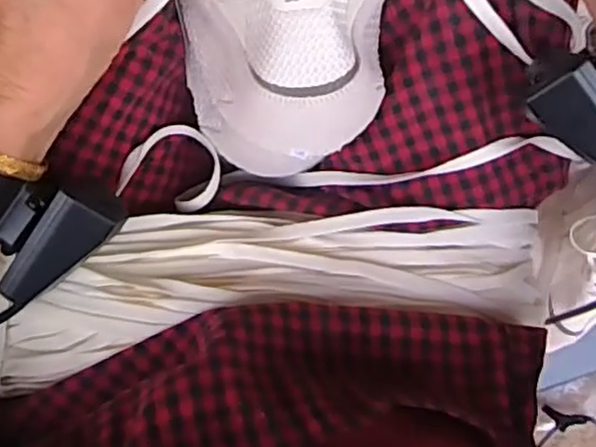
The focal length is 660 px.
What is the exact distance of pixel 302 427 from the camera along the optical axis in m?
0.266

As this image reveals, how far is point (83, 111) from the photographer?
33.7 cm

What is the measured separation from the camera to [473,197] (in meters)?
0.362

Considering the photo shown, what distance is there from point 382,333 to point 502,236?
10.0cm

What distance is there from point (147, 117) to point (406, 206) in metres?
0.150

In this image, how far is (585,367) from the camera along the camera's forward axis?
0.816 meters

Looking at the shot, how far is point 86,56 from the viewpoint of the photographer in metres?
0.269

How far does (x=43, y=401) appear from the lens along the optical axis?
12.68 inches

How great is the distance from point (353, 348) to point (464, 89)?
0.144 m

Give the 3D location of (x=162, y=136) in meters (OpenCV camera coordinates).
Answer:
(-0.076, -0.049, 0.365)

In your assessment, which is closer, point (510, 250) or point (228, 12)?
point (228, 12)

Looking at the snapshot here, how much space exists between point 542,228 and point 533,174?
1.057ft

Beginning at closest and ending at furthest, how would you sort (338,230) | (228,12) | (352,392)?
1. (352,392)
2. (228,12)
3. (338,230)

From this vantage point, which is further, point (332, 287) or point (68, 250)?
point (332, 287)

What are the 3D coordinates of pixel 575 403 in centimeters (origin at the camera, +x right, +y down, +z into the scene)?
(33.7, 21.9, 81.7)

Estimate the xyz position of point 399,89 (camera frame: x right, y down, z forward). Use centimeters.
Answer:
(5.2, -7.0, 34.8)

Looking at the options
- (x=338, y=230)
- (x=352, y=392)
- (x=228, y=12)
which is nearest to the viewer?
(x=352, y=392)

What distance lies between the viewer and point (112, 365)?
12.65 inches

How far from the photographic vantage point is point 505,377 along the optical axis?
1.045ft

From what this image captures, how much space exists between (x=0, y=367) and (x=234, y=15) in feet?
0.730

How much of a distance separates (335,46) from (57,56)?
0.128m

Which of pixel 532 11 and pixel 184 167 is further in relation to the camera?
pixel 184 167

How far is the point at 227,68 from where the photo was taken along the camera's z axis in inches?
13.24
